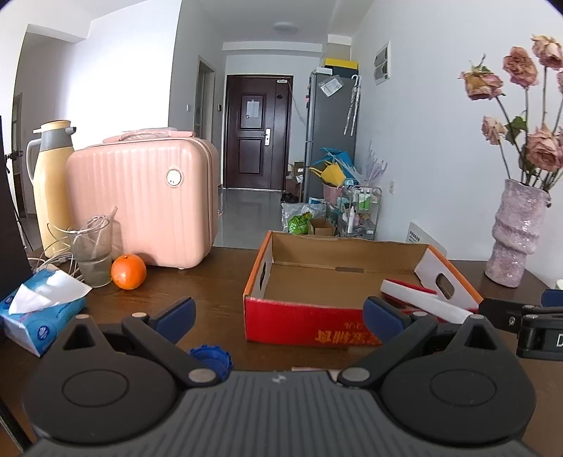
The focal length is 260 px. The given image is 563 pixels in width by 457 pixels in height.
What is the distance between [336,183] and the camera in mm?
2493

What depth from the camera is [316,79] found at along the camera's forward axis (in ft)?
8.208

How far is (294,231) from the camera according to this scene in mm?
2513

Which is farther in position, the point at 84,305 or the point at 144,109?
the point at 144,109

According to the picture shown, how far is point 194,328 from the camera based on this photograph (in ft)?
1.050

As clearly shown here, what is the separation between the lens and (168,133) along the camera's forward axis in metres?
0.437

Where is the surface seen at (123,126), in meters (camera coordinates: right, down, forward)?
(-1.653, -1.139, 2.257)

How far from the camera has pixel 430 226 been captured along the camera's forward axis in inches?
46.88

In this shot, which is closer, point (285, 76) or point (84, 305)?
point (84, 305)

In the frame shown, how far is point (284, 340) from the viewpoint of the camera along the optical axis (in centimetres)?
30.0

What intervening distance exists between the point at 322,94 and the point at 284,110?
1771mm

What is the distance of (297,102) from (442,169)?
11.875 feet

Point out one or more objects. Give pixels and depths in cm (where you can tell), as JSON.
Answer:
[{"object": "blue cap", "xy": [211, 357], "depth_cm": 25.9}, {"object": "pink case", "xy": [144, 200], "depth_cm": 39.5}, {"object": "tissue pack", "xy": [39, 313]}, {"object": "orange", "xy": [128, 271], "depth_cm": 36.6}, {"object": "glass", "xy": [93, 257]}, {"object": "dark table", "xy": [218, 281], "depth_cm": 43.5}]

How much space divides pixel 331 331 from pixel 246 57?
4.756 m

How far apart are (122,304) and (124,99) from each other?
2.754 m

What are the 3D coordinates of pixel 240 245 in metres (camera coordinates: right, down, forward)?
(-0.377, 0.108, 2.464)

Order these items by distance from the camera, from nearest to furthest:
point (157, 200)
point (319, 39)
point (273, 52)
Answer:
point (157, 200) → point (319, 39) → point (273, 52)

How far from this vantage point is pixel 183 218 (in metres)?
0.409
